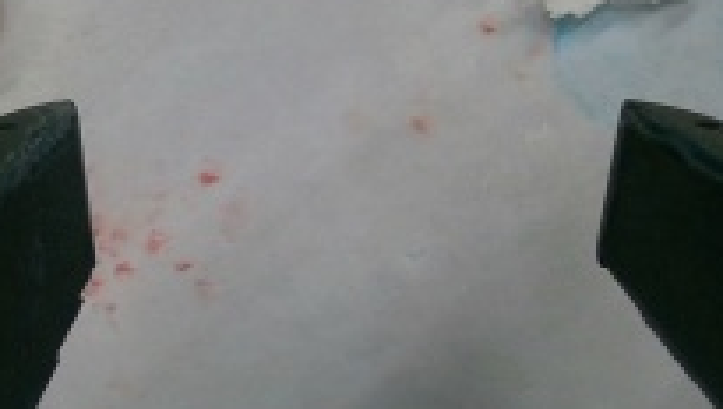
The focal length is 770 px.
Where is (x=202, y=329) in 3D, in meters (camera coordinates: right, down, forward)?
(-0.030, 0.024, 0.143)

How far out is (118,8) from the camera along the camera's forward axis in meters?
0.20

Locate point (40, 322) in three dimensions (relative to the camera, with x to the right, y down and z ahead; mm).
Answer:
(-39, 14, 89)

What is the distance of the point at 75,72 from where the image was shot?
0.19 meters

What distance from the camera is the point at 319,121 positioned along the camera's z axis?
0.16 metres

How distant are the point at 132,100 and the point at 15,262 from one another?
0.10 m

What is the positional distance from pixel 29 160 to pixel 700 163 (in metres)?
0.07

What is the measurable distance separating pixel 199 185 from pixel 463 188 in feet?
0.18

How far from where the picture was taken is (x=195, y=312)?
145mm

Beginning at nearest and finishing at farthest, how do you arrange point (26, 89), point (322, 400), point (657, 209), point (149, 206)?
point (657, 209)
point (322, 400)
point (149, 206)
point (26, 89)

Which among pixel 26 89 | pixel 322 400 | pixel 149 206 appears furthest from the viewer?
pixel 26 89

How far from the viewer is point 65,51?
191mm

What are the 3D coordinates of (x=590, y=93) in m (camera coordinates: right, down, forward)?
(0.045, -0.022, 0.156)

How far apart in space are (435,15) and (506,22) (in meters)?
0.02

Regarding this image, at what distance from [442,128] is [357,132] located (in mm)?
17

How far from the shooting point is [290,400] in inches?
5.23

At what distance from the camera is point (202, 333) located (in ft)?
0.47

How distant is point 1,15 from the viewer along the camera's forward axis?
203 millimetres

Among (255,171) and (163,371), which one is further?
(255,171)

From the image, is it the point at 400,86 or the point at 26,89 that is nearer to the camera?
the point at 400,86

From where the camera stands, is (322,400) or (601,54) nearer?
(322,400)

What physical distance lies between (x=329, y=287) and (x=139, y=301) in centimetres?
3.8

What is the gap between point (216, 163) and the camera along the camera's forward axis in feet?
0.54
